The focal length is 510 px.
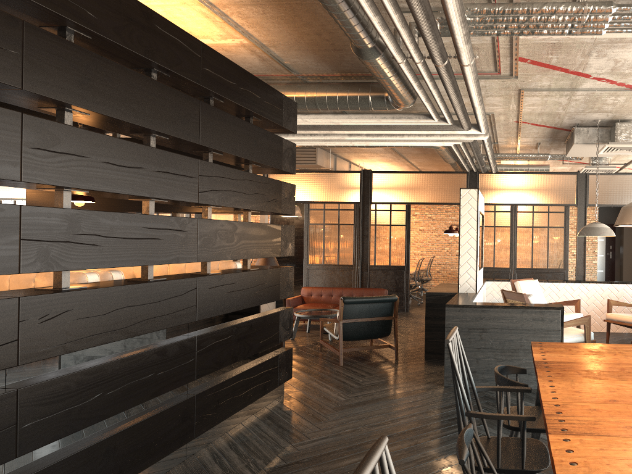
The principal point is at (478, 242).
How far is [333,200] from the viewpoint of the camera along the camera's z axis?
951 centimetres

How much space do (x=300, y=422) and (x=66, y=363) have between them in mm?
1926

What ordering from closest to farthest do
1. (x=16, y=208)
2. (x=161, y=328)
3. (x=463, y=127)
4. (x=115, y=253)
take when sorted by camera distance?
1. (x=16, y=208)
2. (x=115, y=253)
3. (x=161, y=328)
4. (x=463, y=127)

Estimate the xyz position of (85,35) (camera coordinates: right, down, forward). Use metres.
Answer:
(-1.95, -1.02, 2.54)

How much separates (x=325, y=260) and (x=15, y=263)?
856 centimetres

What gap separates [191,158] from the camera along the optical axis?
3.28m

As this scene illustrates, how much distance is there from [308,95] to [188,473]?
3412mm

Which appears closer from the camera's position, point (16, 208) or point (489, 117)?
point (16, 208)

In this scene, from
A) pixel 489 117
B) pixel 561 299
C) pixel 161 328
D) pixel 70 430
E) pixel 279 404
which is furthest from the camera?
pixel 561 299

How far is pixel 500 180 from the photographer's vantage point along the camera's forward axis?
30.5ft

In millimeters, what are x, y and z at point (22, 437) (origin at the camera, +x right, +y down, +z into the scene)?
(-1931, 829, 2176)

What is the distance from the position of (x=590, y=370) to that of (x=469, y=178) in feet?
22.7

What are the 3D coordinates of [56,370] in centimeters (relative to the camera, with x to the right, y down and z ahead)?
(-197, 60, 239)

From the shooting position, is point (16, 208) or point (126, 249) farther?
point (126, 249)

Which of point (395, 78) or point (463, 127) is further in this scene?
point (463, 127)

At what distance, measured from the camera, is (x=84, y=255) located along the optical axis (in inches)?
97.3

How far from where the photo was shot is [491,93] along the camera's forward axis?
568 cm

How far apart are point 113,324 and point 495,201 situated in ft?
23.3

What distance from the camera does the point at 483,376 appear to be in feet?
16.8

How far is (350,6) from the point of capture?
3.01 m

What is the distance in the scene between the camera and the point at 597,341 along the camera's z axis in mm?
7620

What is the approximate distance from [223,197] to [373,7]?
5.83 ft

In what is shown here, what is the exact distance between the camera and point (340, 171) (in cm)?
947
